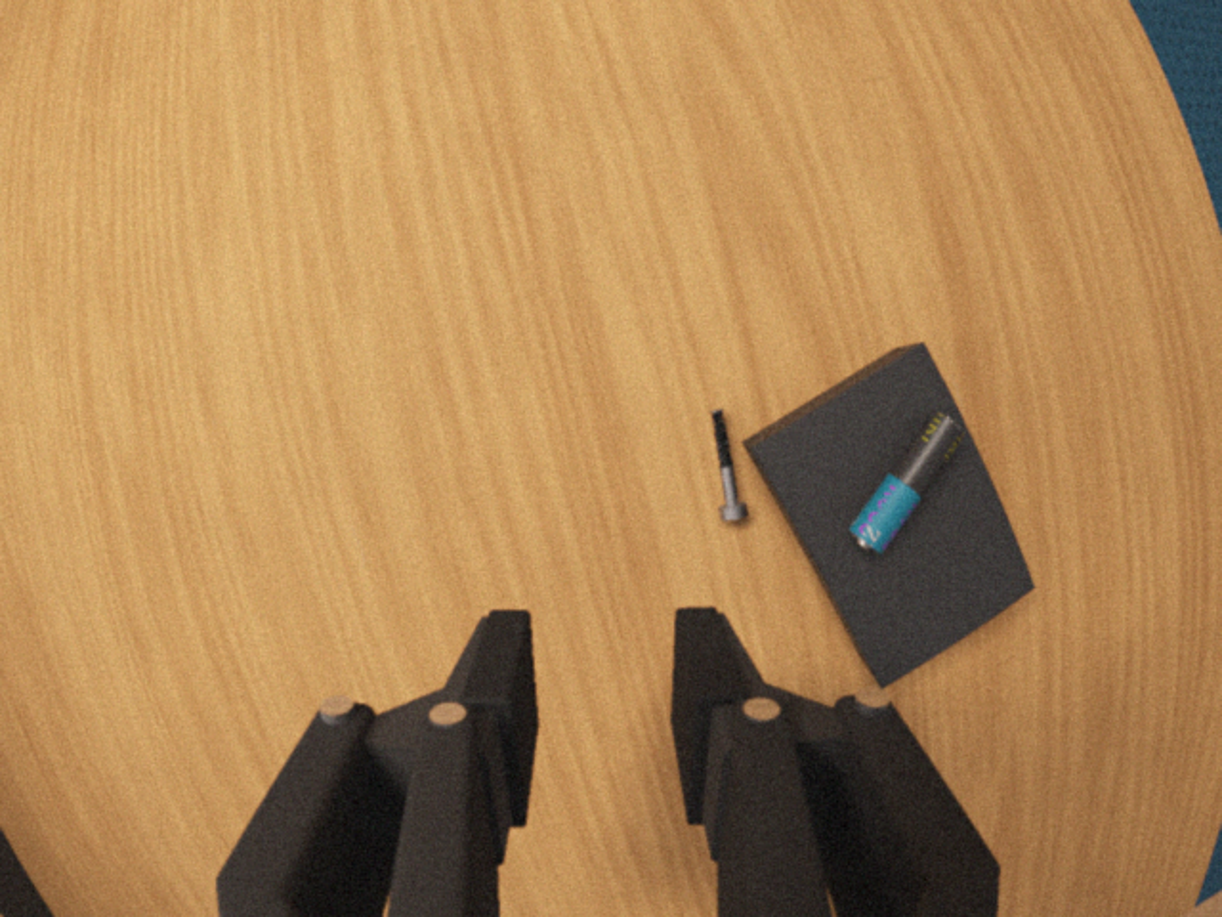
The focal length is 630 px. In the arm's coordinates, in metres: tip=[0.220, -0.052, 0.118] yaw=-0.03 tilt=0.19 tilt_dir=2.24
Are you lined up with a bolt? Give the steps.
Bolt: pixel (726, 472)
Spot straight below the gripper: (645, 519)
Error right in the image ~ 0.031 m
Error up in the image ~ 0.019 m
Image right, in the arm's axes = (cos(yaw), sin(yaw)) = (cos(-0.03), sin(-0.03)) = (1.000, -0.030)
Image up, in the arm's axes = (-sin(yaw), cos(yaw)) = (0.030, 1.000)
Move = error right * image right + error up * image up = 0.031 * (1.000, -0.030) + 0.019 * (0.030, 1.000) = (0.032, 0.018) m
Target = tip + move = (0.220, -0.052) + (0.032, 0.018) = (0.252, -0.034) m
Distance to move = sqrt(0.032**2 + 0.018**2) = 0.037 m
Lined up (within 0.02 m)? 0.037 >= 0.02, so no
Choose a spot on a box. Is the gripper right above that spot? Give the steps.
Box: pixel (936, 547)
Spot straight below the gripper: (645, 519)
Error right in the image ~ 0.107 m
Error up in the image ~ -0.005 m
Image right, in the arm's axes = (cos(yaw), sin(yaw)) = (cos(-0.03), sin(-0.03)) = (1.000, -0.030)
Image up, in the arm's axes = (-sin(yaw), cos(yaw)) = (0.030, 1.000)
Move = error right * image right + error up * image up = 0.107 * (1.000, -0.030) + (-0.005) * (0.030, 1.000) = (0.107, -0.008) m
Target = tip + move = (0.220, -0.052) + (0.107, -0.008) = (0.327, -0.060) m
Distance to move = sqrt(0.107**2 + (-0.008)**2) = 0.107 m
Lined up (within 0.02 m)? 0.107 >= 0.02, so no
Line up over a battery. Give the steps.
Battery: pixel (907, 482)
Spot straight below the gripper: (645, 519)
Error right in the image ~ 0.089 m
Error up in the image ~ 0.021 m
Image right, in the arm's axes = (cos(yaw), sin(yaw)) = (cos(-0.03), sin(-0.03)) = (1.000, -0.030)
Image up, in the arm's axes = (-sin(yaw), cos(yaw)) = (0.030, 1.000)
Move = error right * image right + error up * image up = 0.089 * (1.000, -0.030) + 0.021 * (0.030, 1.000) = (0.090, 0.018) m
Target = tip + move = (0.220, -0.052) + (0.090, 0.018) = (0.310, -0.034) m
Distance to move = sqrt(0.090**2 + 0.018**2) = 0.092 m
Lined up to begin with (within 0.02 m)? 0.092 >= 0.02, so no
